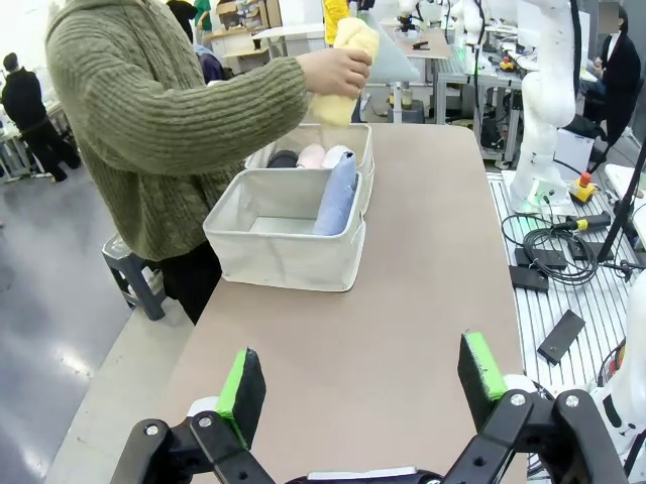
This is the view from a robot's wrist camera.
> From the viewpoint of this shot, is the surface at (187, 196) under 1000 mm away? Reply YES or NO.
YES
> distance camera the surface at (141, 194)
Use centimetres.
Somewhere near 64.4 cm.
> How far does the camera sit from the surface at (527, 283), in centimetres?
Maybe 88.2 cm.
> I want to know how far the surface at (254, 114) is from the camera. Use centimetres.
45.2 cm or so.
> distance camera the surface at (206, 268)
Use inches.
About 32.7 in from the camera.
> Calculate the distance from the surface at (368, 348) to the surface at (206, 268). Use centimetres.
roughly 42.9 cm
